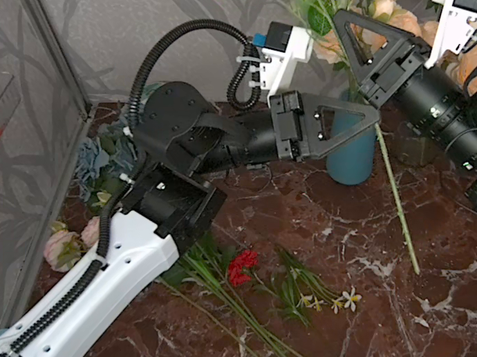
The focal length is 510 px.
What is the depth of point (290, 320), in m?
0.89
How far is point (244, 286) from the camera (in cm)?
93.5
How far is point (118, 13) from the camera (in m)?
1.08
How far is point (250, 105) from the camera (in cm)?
54.0
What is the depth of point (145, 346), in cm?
86.6
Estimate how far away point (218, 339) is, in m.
0.88
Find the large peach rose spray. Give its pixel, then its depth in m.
(384, 8), 0.562 m
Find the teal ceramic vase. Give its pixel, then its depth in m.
(351, 162), 0.991 m
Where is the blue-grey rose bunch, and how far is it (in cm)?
(112, 152), 103.9 cm
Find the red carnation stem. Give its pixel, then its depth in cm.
(242, 264), 91.2 cm
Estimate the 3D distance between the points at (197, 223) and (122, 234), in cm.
7.1
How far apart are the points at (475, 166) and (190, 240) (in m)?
0.29
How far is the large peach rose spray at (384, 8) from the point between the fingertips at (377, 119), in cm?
13.3
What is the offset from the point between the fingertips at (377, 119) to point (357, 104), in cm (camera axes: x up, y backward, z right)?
1.5, 1.0, -2.2
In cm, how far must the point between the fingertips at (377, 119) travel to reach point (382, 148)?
3.1
